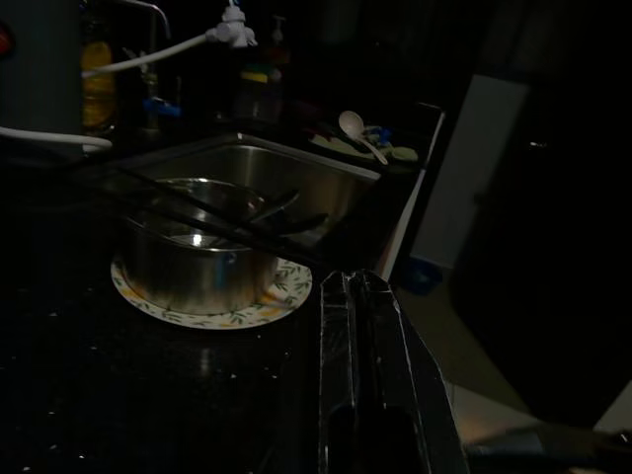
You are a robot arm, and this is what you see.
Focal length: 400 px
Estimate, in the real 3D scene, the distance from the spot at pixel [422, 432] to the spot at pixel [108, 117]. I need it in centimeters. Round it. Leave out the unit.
77
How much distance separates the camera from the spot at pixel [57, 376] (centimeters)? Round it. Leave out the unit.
25
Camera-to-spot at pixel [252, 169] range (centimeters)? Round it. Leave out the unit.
96
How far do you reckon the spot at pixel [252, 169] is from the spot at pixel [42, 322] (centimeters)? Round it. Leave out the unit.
70
